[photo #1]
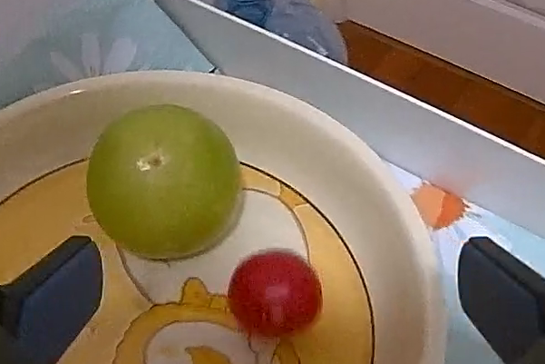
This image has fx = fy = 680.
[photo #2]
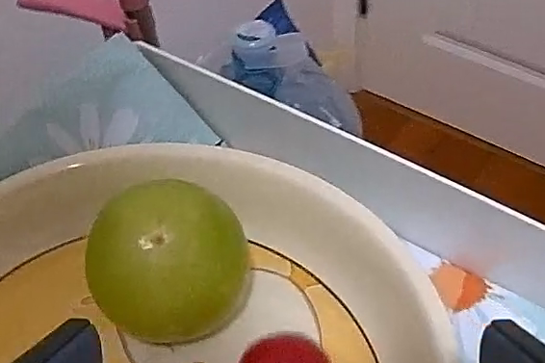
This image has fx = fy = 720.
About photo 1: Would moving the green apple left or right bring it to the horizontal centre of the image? Right.
